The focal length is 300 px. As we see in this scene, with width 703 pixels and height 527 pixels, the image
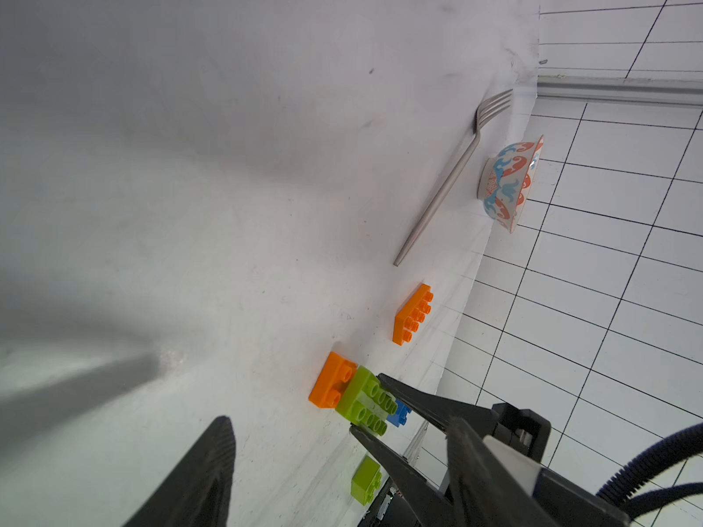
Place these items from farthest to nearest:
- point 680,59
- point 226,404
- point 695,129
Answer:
point 695,129, point 680,59, point 226,404

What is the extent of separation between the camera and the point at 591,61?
52.5 centimetres

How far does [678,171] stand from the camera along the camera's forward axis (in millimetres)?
543

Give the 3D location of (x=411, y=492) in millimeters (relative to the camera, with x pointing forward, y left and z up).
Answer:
(176, -35, -128)

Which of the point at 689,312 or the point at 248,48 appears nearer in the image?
the point at 248,48

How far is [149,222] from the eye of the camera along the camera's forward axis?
7.7 cm

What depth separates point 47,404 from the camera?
7.2 cm

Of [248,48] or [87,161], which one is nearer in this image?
[87,161]

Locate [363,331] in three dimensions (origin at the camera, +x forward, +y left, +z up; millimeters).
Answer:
(231, -10, -50)

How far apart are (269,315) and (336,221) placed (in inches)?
2.19

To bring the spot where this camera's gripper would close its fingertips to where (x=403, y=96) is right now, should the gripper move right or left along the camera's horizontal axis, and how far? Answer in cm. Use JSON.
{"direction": "right", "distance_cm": 3.1}

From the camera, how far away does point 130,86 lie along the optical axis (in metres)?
0.066

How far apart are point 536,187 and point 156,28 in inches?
29.21

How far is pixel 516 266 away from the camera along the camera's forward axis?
67.0cm

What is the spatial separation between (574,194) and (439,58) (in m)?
0.585

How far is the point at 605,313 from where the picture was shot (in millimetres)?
596

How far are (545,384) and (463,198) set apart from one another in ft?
1.664

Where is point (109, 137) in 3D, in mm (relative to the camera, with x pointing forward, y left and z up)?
(65, 54, 26)

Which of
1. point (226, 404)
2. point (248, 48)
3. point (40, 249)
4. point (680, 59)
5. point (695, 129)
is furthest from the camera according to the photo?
point (695, 129)

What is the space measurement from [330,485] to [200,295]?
258 millimetres

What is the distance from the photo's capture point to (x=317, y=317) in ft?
0.547

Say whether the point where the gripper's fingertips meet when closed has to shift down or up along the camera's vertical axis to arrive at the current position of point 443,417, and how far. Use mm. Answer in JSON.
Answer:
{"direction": "down", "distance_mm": 43}

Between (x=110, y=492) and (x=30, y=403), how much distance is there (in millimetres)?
45

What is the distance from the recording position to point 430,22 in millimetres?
168

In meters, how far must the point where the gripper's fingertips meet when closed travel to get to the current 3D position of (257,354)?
0.056

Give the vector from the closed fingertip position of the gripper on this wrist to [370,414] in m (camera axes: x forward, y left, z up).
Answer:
(0.111, -0.015, -0.048)
